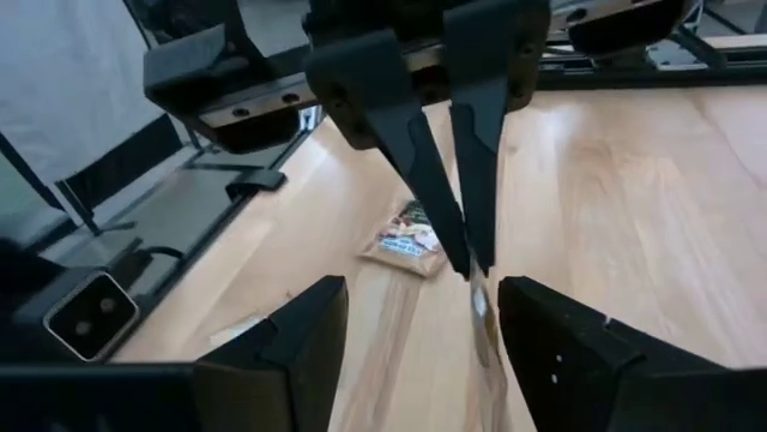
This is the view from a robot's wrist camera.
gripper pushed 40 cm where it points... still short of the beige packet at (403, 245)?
no
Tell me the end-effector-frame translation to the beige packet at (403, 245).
right 0.3 cm; down 6.5 cm; forward 16.8 cm
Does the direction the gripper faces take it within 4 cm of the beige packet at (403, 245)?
no
